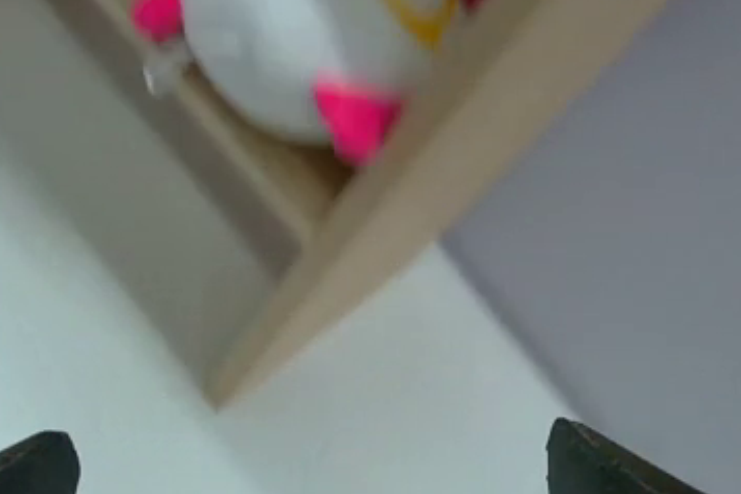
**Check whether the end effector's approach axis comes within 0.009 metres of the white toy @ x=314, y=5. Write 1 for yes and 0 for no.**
0

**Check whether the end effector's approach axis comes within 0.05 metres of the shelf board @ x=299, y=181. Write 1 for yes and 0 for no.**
0

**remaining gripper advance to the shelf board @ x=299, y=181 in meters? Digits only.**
0.206

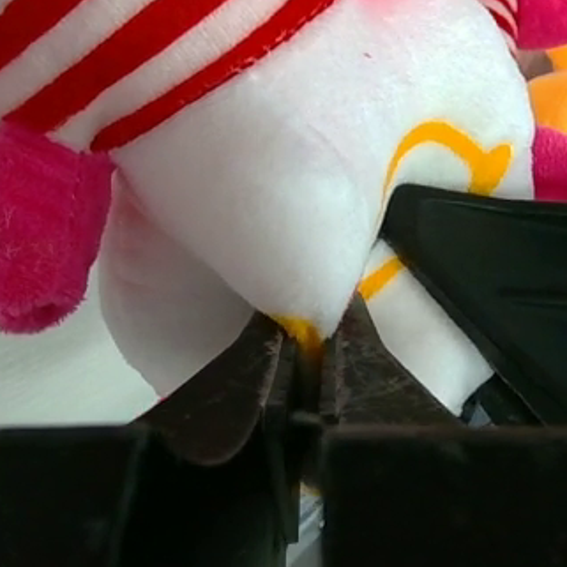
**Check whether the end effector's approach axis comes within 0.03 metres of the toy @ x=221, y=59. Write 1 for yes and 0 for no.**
0

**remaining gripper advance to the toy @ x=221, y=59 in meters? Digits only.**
0.007

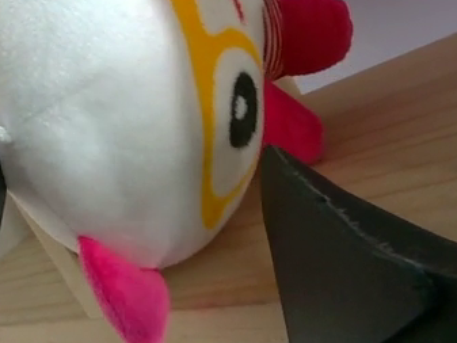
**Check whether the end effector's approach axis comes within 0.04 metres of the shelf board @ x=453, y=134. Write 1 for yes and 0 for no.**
0

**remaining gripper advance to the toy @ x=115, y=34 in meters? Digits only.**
0.014

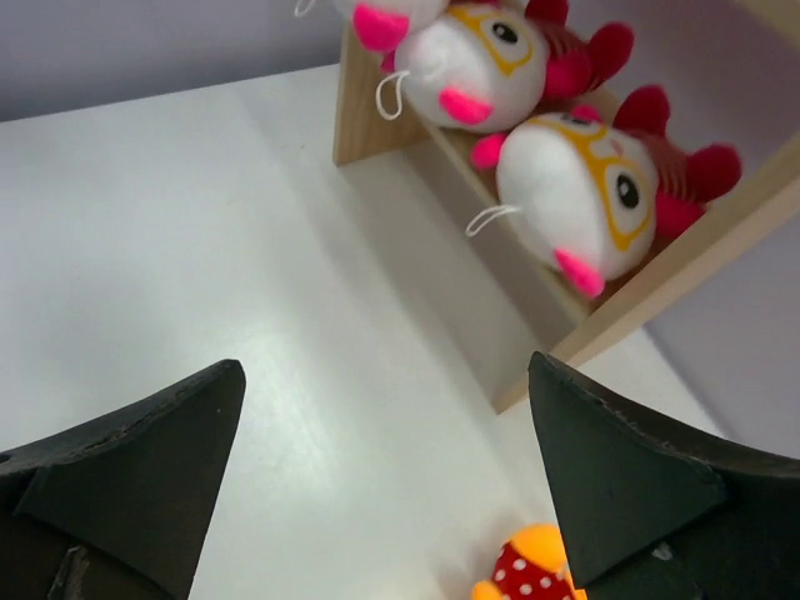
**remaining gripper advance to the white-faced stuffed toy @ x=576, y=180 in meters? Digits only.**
0.174

